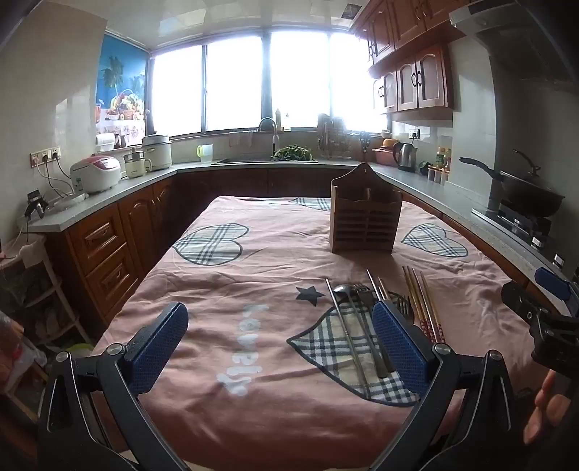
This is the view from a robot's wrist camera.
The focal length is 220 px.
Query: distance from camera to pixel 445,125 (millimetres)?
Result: Depth: 1111 millimetres.
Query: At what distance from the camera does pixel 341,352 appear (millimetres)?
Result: The depth is 237 millimetres.
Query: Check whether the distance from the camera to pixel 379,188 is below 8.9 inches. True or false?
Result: False.
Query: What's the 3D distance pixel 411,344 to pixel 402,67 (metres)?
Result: approx 1.849 metres
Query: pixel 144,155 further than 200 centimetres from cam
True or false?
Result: False.
